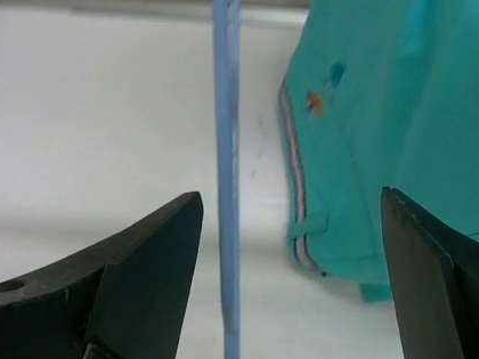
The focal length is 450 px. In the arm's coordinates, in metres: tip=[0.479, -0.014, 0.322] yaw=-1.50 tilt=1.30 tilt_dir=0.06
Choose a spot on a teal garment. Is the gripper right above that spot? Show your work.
Teal garment: pixel (453, 91)
Spot straight below the gripper: (291, 290)
Gap right in the picture ≈ 0.077 m
Gap up in the picture ≈ 0.067 m
Picture right, in the arm's axes = (cos(yaw), sin(yaw)) = (cos(-1.50), sin(-1.50)) = (0.071, -0.997)
Picture up, in the arm's axes = (-sin(yaw), cos(yaw)) = (0.997, 0.071)
Move = gap right * picture right + gap up * picture up = 0.077 * (0.071, -0.997) + 0.067 * (0.997, 0.071) = (0.072, -0.072) m
New position = tip + move = (0.479, -0.014) + (0.072, -0.072) = (0.551, -0.086) m
Distance to move = sqrt(0.072^2 + (-0.072)^2) = 0.102 m
Lined up (within 0.02 m)? 0.102 >= 0.02, so no
